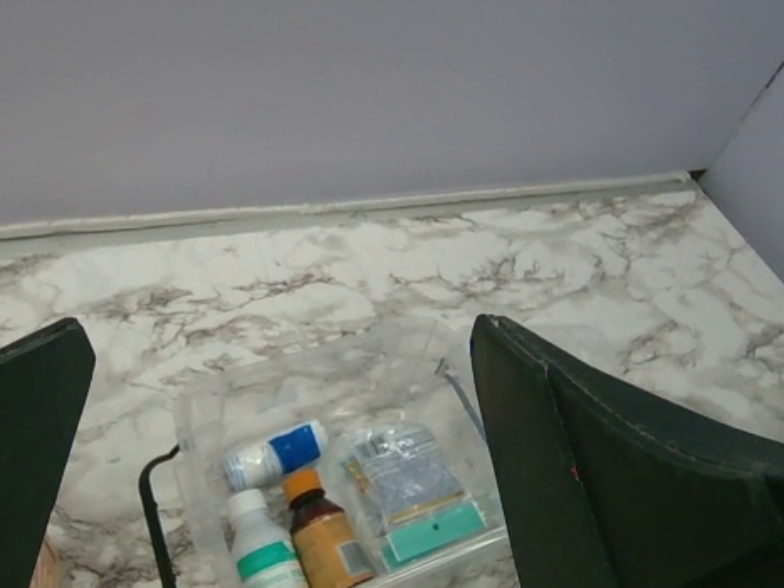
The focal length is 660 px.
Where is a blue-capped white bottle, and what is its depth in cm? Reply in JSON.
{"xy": [256, 466], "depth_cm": 50.0}
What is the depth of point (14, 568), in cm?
11.0
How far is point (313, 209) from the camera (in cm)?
74.2
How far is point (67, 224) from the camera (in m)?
0.677
